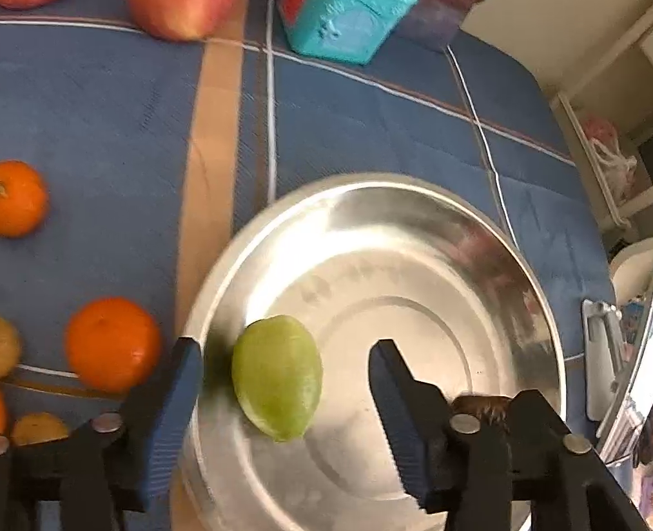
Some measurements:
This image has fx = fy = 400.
Query: I want to know how far the blue checked bed located at (69,110) is from the camera. Tell me briefly.
Result: 17.5 centimeters.
Query: What's the z-distance of point (610,180) from the camera? Tell me briefly.
Result: That's 43.6 centimeters.
Query: Which object lies further away from the lens, point (71,65) or the green fruit located at (276,376)? Tell me briefly.
Result: It's point (71,65).
